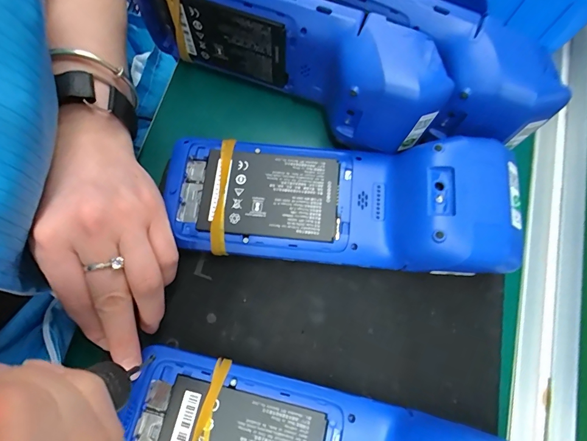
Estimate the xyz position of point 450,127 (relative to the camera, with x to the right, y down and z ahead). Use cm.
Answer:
(10.8, -6.4, 24.1)

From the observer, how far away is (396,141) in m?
0.238

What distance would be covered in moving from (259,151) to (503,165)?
0.505 ft

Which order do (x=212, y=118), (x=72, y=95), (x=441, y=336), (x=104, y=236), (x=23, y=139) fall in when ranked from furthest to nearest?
(x=212, y=118) > (x=441, y=336) > (x=72, y=95) > (x=104, y=236) > (x=23, y=139)

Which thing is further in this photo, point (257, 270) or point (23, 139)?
point (257, 270)

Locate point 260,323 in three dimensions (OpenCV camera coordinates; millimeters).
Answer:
(-21, 68, 231)

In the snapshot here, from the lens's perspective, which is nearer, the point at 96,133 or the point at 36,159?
the point at 36,159

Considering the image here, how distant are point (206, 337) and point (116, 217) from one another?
0.312 feet

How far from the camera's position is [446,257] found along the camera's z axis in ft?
0.655

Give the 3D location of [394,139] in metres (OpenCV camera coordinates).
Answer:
(0.068, -0.055, 0.237)

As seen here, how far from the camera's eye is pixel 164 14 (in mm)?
253

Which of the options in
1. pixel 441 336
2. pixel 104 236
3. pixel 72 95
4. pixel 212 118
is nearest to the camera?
pixel 104 236

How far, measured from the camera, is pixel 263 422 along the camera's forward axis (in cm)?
19.8

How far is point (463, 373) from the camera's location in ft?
0.732

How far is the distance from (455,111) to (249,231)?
15.2cm

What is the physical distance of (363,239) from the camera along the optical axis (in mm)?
224

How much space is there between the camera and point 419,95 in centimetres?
20.1

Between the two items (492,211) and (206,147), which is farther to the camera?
(206,147)

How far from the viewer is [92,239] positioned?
7.25 inches

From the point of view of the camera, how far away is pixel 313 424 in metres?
0.197

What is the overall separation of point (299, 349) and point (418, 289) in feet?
0.292

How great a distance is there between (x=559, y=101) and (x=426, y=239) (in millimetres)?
115

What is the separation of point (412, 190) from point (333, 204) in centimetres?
5.1
